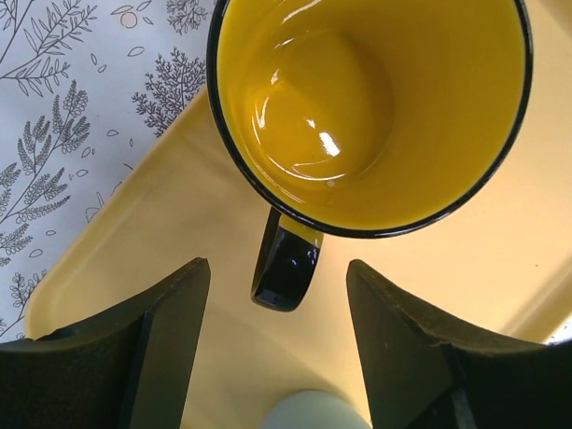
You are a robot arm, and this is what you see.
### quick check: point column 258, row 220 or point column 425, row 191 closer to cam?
Point column 425, row 191.

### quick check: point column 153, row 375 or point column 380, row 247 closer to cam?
Point column 153, row 375.

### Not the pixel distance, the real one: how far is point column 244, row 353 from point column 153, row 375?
11.4 cm.

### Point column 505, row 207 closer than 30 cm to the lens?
Yes.

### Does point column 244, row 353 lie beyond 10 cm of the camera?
Yes.

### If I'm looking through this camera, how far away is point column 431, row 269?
19.5 cm.

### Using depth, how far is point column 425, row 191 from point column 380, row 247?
7.8 cm.

